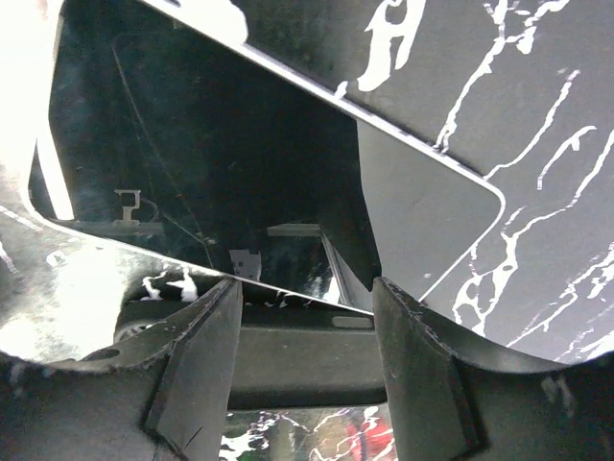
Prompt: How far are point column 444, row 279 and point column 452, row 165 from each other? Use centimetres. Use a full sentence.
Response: A string stretched from point column 444, row 279 to point column 452, row 165 would measure 6.2 cm.

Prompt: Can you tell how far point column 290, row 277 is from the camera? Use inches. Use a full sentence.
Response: Point column 290, row 277 sits 6.0 in from the camera.

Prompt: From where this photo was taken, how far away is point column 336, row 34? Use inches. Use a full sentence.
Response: From the lens, point column 336, row 34 is about 3.9 in away.

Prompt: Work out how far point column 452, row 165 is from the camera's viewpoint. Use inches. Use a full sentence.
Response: From the lens, point column 452, row 165 is about 5.2 in away.

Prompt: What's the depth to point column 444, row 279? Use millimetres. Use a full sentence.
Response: Point column 444, row 279 appears at a camera distance of 174 mm.

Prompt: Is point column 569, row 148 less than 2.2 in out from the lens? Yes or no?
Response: No

